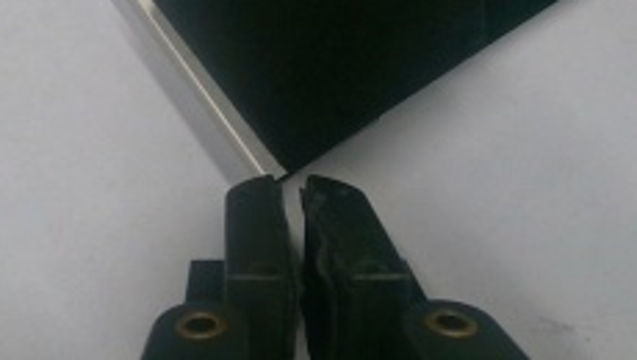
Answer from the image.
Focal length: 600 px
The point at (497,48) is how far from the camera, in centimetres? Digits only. 13.3
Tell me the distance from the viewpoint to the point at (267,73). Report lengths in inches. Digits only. 4.9
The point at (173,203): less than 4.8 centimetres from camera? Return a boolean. false
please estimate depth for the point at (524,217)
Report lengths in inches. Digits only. 4.8
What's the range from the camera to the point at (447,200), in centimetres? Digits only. 12.1
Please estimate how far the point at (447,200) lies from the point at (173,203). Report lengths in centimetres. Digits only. 5.3
